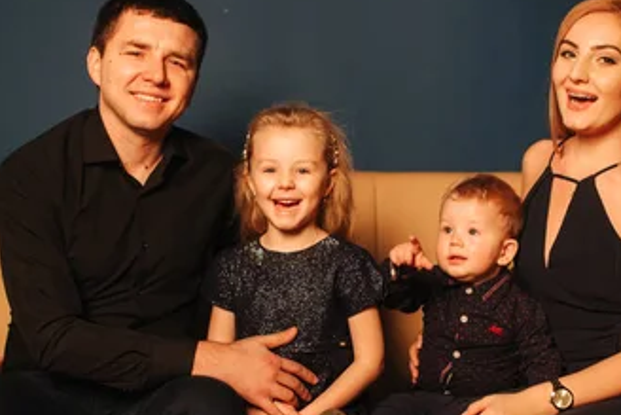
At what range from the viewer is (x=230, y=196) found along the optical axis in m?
2.46

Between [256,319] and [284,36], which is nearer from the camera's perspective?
[256,319]

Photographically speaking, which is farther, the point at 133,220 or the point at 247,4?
the point at 247,4

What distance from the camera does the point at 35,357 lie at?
85.9 inches

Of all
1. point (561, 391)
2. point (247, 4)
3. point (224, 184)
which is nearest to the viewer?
point (561, 391)

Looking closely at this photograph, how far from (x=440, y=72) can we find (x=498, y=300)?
1.23m

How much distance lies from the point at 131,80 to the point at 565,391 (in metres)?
1.11

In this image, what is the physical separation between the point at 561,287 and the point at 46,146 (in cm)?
116

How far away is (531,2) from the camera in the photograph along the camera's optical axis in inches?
130

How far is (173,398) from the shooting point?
2.02 metres

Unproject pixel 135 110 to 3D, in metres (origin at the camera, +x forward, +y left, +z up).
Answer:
(2.28, 0.37, 0.21)

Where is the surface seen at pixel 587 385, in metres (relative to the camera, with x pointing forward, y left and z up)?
(2.04, -0.55, -0.35)

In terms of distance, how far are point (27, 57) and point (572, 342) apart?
1873mm

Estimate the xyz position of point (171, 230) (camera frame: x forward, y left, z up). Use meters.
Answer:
(2.35, 0.31, -0.05)

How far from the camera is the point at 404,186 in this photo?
282 cm

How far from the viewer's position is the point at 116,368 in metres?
2.12

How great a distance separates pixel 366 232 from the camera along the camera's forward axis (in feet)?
9.11

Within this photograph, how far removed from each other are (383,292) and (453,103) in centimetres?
122

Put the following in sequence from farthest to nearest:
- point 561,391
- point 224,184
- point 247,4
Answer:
1. point 247,4
2. point 224,184
3. point 561,391

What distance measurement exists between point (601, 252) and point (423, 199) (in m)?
0.70

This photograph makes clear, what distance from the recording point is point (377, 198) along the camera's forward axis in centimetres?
281

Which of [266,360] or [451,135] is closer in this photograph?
[266,360]

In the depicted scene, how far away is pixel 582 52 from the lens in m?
2.22
